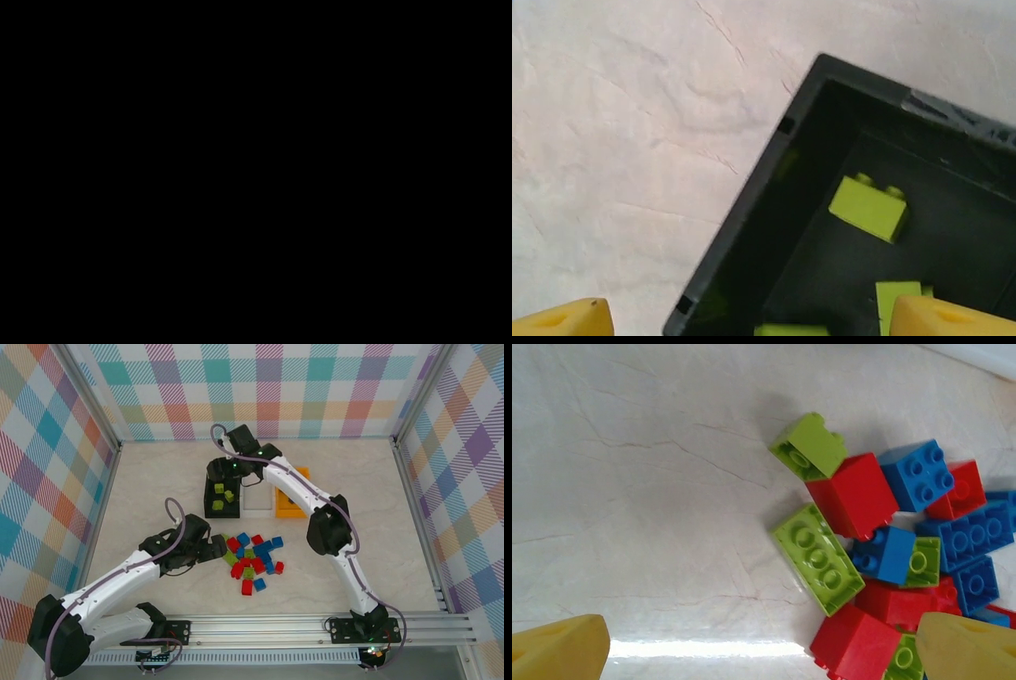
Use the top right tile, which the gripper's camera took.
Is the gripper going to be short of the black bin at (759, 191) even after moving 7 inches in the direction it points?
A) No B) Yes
A
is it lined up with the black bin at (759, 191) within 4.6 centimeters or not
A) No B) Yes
B
